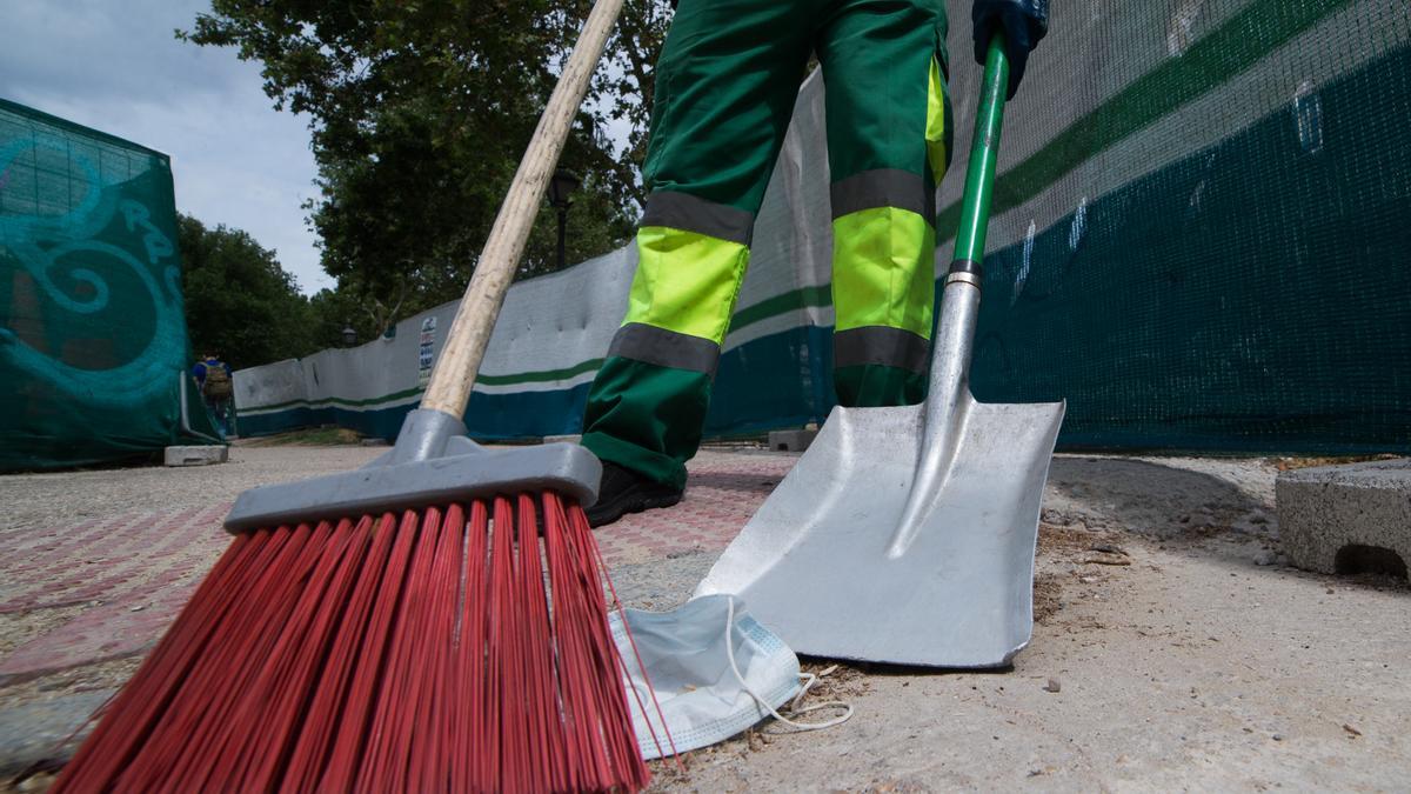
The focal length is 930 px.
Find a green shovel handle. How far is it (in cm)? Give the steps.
Location: (982, 160)
Edges: (965, 271), (1000, 33)
Size in the image = √((1000 - 965)² + (271 - 33)²) = 241 px
Physical size ≈ 26.6 cm
Distance from the camera = focal length × physical size / size in the image = 930 × 26.6 / 241 = 102.6 cm
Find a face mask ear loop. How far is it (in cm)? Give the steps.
Location: (797, 696)
Edges: (726, 639), (833, 726)
Size in the image = √((833 - 726)² + (726 - 639)²) = 138 px
Physical size ≈ 8.9 cm
Distance from the camera = focal length × physical size / size in the image = 930 × 8.9 / 138 = 60.0 cm
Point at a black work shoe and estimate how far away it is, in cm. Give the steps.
Location: (628, 494)
Edges: (586, 511), (682, 492)
Size in the image = √((682 - 586)² + (511 - 492)²) = 98 px
Physical size ≈ 11.6 cm
Distance from the camera = focal length × physical size / size in the image = 930 × 11.6 / 98 = 110.1 cm
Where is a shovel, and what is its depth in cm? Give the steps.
Location: (911, 498)
Edges: (856, 659), (1001, 44)
Size in the image = √((1001 - 856)² + (659 - 44)²) = 632 px
Physical size ≈ 52.5 cm
Distance from the camera = focal length × physical size / size in the image = 930 × 52.5 / 632 = 77.3 cm
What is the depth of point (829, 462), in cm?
88.0
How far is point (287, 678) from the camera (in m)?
0.511
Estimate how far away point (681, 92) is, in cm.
117.0
